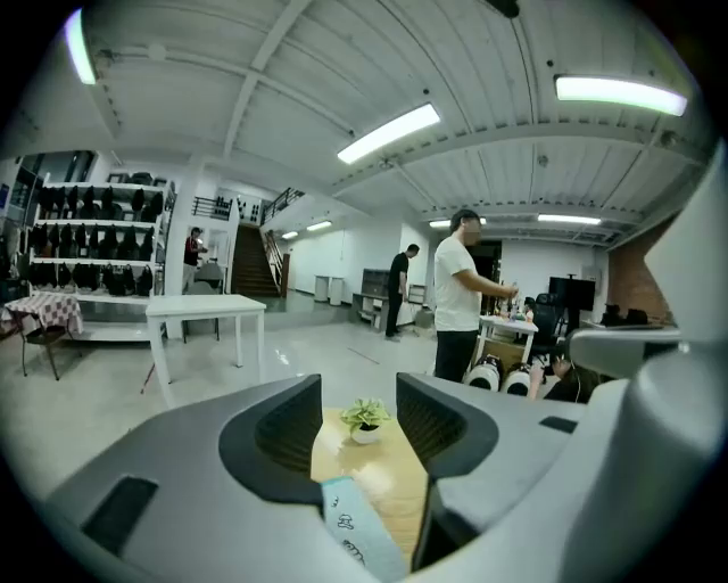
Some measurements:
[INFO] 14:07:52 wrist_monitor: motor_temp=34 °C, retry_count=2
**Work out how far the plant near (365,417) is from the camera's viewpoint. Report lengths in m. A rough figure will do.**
Close to 0.3 m.

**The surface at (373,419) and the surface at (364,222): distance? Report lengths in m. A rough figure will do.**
Approximately 4.5 m.

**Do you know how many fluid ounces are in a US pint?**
There are 16 US fluid ounces in a US pint.

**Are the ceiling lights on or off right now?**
They're on

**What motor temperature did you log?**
34 °C

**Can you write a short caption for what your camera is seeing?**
A gripper's view of a wooden surface in a large white workshop where several people are busy.

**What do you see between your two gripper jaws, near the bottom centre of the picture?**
A small green plant in a white pot

